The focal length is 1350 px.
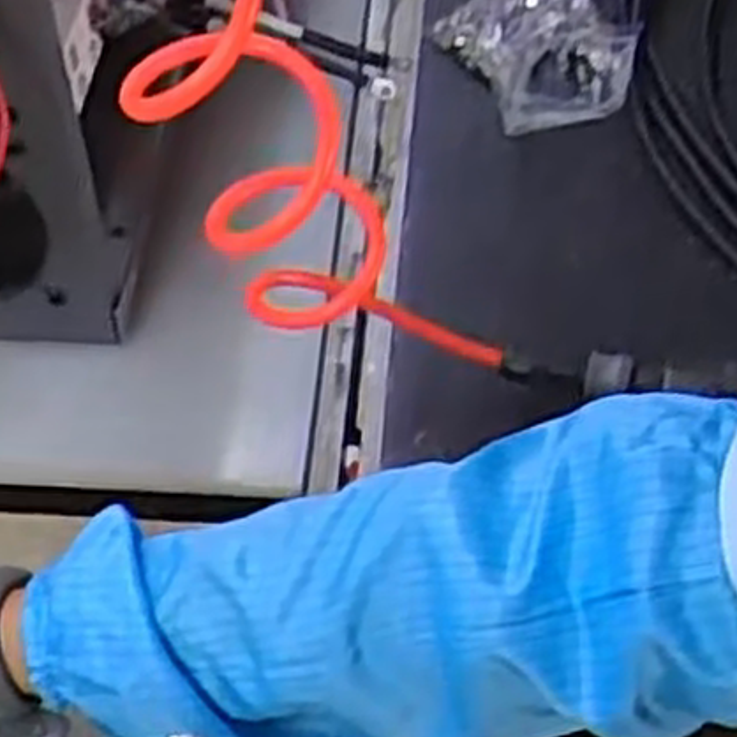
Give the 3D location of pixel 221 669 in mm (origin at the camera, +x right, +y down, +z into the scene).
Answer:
(-51, 105, 467)

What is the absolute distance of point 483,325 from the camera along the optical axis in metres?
0.702

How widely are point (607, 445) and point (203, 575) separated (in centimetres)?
14.7

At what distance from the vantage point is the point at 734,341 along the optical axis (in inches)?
26.79

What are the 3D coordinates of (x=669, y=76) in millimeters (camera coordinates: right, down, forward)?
(183, -178, 843)

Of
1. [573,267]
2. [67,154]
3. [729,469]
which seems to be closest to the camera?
[729,469]

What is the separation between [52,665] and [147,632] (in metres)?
0.041

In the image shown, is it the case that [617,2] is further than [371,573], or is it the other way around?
[617,2]

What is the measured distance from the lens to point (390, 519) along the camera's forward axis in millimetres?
445

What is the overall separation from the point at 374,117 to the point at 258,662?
477 mm

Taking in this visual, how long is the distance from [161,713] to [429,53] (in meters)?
0.549

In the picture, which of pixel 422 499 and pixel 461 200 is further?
pixel 461 200

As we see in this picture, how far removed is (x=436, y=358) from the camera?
693 millimetres

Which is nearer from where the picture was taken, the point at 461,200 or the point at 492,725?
the point at 492,725

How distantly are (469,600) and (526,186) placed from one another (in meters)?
0.413

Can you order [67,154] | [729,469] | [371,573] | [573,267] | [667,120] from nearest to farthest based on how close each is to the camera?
1. [729,469]
2. [371,573]
3. [67,154]
4. [573,267]
5. [667,120]

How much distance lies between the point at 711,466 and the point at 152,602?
0.195 m

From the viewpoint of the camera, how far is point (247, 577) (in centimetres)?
46.2

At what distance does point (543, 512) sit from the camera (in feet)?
1.407

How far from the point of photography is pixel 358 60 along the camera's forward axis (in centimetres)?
84.8

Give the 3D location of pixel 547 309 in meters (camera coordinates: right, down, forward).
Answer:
(0.093, -0.031, 0.713)

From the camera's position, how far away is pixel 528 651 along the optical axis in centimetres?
42.2

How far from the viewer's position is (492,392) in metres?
0.685
